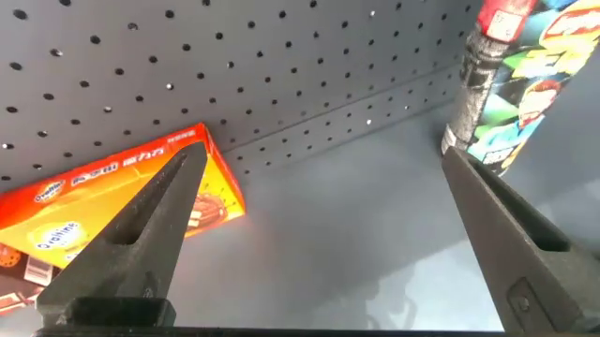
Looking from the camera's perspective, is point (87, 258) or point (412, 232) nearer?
point (87, 258)

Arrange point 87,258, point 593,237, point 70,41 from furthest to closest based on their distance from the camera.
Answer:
point 593,237 → point 70,41 → point 87,258

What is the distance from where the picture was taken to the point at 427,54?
11.65 inches

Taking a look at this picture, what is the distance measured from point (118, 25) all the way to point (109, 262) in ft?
0.573

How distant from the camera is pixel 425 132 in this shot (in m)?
0.348

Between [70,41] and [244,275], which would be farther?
[244,275]

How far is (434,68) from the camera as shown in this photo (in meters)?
0.313

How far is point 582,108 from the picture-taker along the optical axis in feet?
1.164

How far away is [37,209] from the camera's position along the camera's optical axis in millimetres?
226

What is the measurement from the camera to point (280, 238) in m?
0.294

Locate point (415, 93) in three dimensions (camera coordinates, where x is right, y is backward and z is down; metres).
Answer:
(0.126, -0.330, -0.086)

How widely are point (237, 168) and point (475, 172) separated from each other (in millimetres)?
247

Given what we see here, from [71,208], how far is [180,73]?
0.431 ft

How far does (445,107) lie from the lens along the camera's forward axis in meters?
0.366

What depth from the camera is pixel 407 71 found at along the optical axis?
30.3 cm

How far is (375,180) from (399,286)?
0.109 meters

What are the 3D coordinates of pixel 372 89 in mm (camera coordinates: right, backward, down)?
(73, -304, -83)

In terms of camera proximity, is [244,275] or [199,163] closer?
[199,163]

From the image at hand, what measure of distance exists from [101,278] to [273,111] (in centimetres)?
22.9

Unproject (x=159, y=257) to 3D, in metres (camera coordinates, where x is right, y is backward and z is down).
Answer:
(-0.039, -0.086, 0.024)

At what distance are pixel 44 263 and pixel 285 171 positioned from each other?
24.7 cm

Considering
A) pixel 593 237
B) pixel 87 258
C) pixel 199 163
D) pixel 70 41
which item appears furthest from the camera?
pixel 593 237

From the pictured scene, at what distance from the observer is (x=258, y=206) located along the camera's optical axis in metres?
0.317
